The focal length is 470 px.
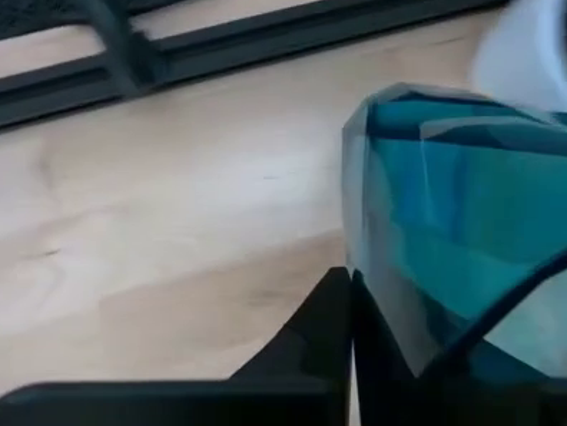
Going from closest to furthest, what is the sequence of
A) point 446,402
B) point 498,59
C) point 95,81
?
point 446,402 → point 498,59 → point 95,81

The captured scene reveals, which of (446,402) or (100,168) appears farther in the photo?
(100,168)

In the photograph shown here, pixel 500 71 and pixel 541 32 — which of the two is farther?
pixel 500 71

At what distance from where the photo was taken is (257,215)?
249 millimetres

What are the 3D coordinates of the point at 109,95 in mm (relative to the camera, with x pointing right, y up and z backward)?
(-87, 59, -239)

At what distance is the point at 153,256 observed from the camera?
0.811ft

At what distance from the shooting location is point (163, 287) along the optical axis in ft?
0.809

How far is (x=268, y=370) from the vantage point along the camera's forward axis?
0.061 metres

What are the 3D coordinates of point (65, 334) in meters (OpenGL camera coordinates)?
(-0.112, -0.062, -0.245)

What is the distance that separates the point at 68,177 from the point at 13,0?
41.4cm

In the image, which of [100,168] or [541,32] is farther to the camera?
[100,168]

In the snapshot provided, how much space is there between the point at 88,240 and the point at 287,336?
0.202 m

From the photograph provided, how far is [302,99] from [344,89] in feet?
0.077

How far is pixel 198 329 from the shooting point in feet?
0.808

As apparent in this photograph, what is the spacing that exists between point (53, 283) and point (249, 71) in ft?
0.494

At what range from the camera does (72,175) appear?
0.812 ft

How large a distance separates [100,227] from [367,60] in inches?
6.60

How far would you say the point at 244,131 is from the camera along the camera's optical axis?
25.0 centimetres

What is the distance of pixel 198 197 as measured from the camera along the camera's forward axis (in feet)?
0.815

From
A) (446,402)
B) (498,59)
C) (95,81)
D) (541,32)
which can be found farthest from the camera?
(95,81)

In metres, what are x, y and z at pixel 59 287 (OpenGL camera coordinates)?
(-0.115, -0.038, -0.246)

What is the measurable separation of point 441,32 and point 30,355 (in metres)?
0.278

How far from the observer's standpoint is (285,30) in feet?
0.793
